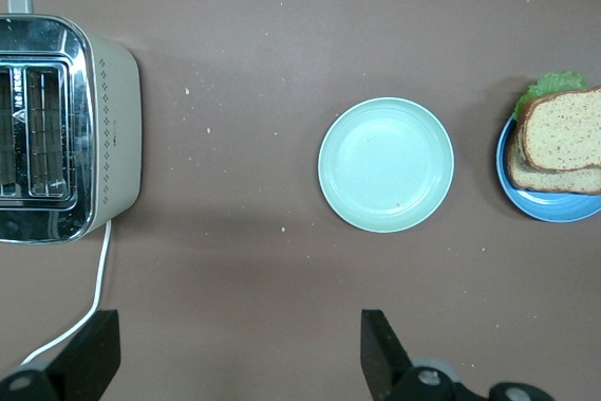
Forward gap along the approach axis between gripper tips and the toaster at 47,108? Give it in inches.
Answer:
12.0 inches along the approach axis.
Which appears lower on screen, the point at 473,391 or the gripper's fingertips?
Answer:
The point at 473,391 is lower in the image.
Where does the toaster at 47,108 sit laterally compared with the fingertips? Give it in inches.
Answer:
Just about 9.4 inches left.
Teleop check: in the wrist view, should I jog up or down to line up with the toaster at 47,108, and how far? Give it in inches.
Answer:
Offset is 3.8 inches up.
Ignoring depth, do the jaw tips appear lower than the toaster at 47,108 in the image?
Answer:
Yes.
